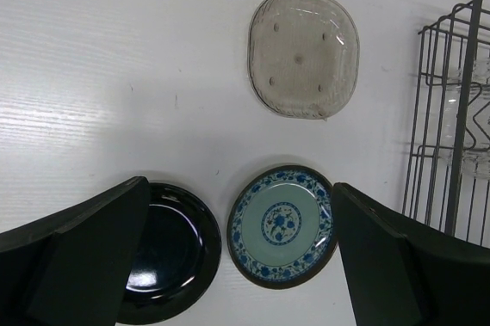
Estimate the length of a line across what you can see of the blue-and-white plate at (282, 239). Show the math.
Actual size ~ 14.8 cm
Opposite edges: (275, 169), (286, 288)
Size in pixels = sqrt((286 - 275)**2 + (288 - 169)**2) = 120 px
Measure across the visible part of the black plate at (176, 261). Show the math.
Actual size ~ 13.9 cm
Opposite edges: (160, 321), (192, 194)
Size in pixels = sqrt((192 - 160)**2 + (321 - 194)**2) = 131 px
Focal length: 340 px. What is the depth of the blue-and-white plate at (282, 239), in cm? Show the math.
Depth = focal length * actual size / size in pixels = 340 * 14.8 / 120 = 41.9 cm
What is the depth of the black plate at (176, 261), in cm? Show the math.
Depth = focal length * actual size / size in pixels = 340 * 13.9 / 131 = 36.1 cm
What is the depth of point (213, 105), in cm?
37.3
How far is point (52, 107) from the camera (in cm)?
31.9
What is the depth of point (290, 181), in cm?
40.9
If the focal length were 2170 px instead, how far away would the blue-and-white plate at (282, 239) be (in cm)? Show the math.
Depth = focal length * actual size / size in pixels = 2170 * 14.8 / 120 = 267.6 cm
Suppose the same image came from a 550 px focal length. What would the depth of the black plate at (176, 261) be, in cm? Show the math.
Depth = focal length * actual size / size in pixels = 550 * 13.9 / 131 = 58.4 cm
